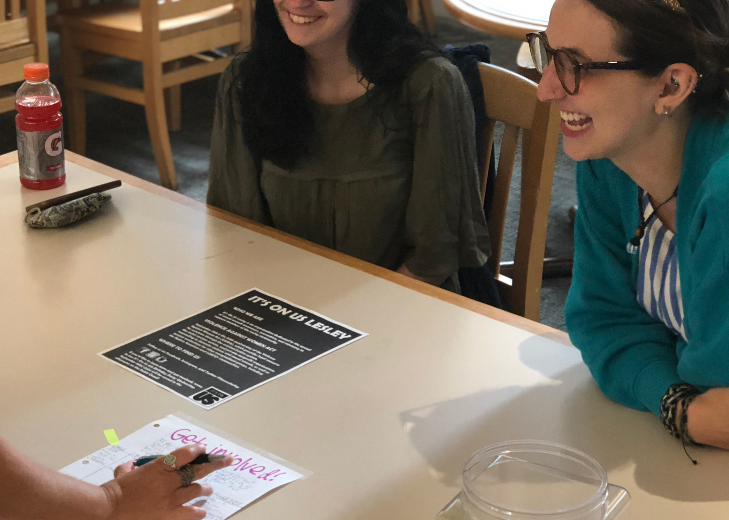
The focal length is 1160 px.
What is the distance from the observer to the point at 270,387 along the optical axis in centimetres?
141

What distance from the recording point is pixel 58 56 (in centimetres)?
495

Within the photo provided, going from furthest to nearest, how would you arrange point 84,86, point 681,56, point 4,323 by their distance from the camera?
point 84,86 > point 4,323 > point 681,56

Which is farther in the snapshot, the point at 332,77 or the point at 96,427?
the point at 332,77

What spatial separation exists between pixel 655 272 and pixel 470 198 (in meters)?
0.56

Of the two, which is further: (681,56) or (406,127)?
(406,127)

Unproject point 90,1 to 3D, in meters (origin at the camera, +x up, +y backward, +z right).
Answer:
(1.26, -5.54, -1.33)

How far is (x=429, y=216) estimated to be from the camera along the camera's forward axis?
1.89 m

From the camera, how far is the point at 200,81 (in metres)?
4.74

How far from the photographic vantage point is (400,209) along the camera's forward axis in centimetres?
197

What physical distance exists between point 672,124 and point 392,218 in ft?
2.34

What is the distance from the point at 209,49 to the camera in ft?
12.8

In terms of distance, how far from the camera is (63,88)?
4375mm

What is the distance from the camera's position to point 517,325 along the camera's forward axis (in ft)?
5.07

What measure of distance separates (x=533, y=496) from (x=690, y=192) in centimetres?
44

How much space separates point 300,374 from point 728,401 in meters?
0.49

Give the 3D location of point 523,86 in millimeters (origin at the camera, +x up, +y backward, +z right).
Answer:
(280, -1878, 255)

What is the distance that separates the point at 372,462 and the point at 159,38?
2661 millimetres

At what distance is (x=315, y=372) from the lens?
1.44 meters

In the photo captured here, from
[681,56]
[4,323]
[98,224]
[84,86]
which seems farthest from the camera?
[84,86]

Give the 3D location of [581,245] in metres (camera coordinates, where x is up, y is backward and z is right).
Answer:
(0.02, -1.47, 0.27)

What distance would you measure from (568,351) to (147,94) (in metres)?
2.53

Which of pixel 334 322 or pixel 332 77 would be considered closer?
pixel 334 322
